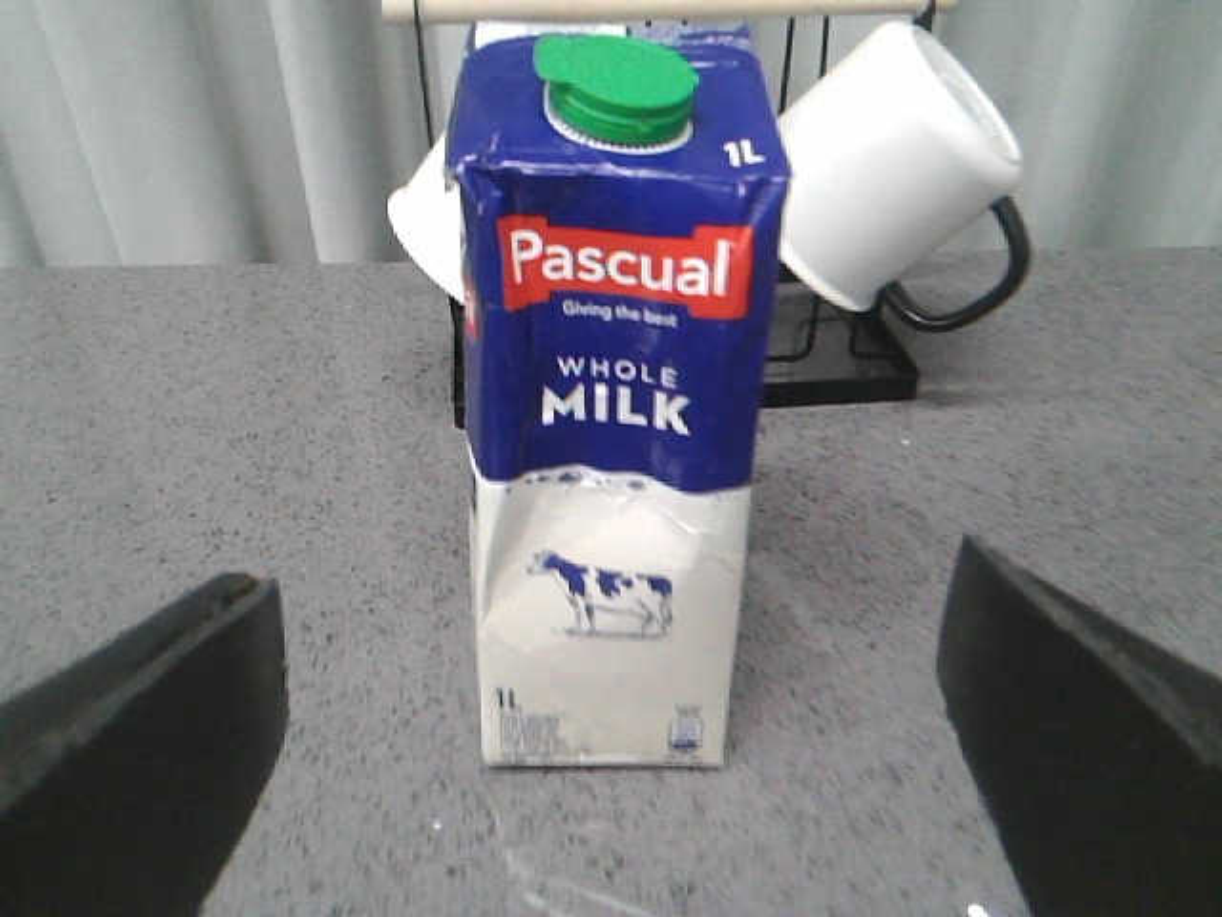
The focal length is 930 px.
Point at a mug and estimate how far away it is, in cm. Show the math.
Location: (902, 151)
Edges: (807, 283), (998, 112)
Apparent size = √((998 - 807)² + (283 - 112)²) = 256 px
Physical size ≈ 10.5 cm
Depth = focal length · physical size / apparent size = 930 · 10.5 / 256 = 38.1 cm
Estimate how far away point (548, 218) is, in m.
0.20
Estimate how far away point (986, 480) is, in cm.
41.2
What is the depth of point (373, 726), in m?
0.31
